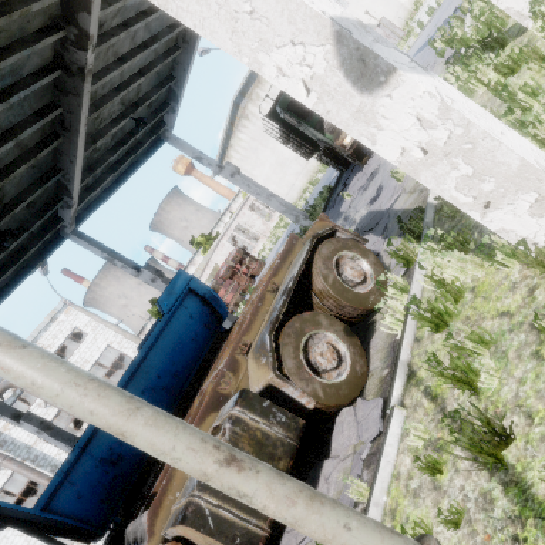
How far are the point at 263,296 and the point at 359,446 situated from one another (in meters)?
2.53

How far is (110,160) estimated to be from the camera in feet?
55.4

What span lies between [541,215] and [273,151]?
37.4 m

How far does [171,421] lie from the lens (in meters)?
1.16

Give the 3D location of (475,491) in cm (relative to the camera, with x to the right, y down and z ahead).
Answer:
(140, 151, 301)

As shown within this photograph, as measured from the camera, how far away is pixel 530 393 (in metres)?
3.04

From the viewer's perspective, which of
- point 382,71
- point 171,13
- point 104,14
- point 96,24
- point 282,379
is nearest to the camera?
point 382,71

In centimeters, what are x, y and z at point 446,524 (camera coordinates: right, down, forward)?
(117, 169, 294)

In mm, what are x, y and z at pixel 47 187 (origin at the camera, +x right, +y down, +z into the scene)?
(-6788, -2580, 14442)

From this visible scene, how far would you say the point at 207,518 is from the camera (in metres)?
3.96

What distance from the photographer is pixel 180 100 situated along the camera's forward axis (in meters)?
19.5

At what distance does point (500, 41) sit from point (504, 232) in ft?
21.5

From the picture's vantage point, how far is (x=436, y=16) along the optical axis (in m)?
22.2

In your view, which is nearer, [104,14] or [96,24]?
[96,24]

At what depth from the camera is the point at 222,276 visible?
120 feet

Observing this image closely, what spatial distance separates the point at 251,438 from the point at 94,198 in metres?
15.7

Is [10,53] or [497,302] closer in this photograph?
[497,302]

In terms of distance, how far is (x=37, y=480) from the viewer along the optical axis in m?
26.5

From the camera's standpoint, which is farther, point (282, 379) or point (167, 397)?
point (167, 397)

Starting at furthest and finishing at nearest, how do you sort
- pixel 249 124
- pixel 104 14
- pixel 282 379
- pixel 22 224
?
pixel 249 124, pixel 22 224, pixel 104 14, pixel 282 379

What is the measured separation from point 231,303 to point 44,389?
3654 centimetres

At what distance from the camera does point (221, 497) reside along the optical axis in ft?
13.4

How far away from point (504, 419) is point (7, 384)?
31.4 meters
